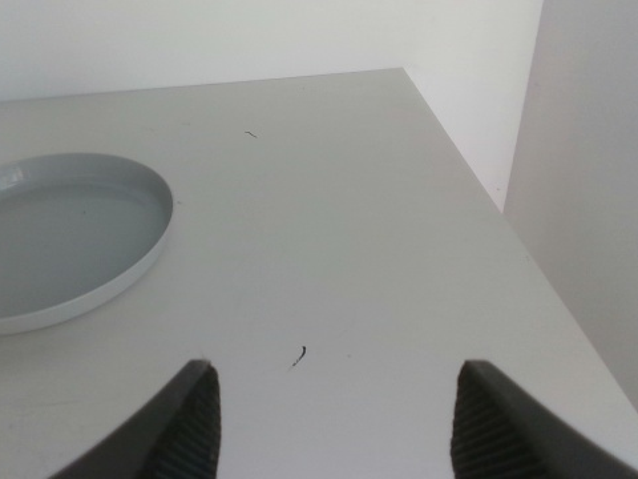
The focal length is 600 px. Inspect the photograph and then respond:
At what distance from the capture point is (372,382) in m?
0.314

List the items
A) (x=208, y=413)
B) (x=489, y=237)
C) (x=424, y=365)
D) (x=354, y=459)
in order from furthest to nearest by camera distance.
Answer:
(x=489, y=237) → (x=424, y=365) → (x=354, y=459) → (x=208, y=413)

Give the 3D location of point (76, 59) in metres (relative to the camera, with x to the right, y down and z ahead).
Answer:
(-0.238, -0.177, 0.589)

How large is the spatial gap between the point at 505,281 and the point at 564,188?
0.310 m

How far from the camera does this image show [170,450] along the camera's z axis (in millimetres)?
84

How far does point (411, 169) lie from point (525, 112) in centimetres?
27.3

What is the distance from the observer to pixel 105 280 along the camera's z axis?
37.8 centimetres

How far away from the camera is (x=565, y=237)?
64.8 cm

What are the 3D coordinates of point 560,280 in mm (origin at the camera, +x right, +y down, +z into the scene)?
(265, 44, 668)

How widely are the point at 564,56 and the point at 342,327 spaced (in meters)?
0.415

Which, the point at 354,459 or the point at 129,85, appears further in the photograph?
the point at 129,85

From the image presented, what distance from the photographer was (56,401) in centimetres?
30.9

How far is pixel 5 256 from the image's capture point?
400 mm

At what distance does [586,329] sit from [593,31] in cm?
29.3

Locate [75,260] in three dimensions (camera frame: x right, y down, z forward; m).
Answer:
(-0.161, 0.014, 0.395)

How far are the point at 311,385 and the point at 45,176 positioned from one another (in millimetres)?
288

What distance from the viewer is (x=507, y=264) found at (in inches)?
15.21

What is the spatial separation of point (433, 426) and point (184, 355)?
0.452 feet

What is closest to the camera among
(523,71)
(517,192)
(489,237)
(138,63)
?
(489,237)

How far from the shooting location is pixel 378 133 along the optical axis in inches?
20.88

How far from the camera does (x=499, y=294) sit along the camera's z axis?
364 mm

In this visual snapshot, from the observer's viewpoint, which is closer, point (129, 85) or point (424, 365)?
point (424, 365)
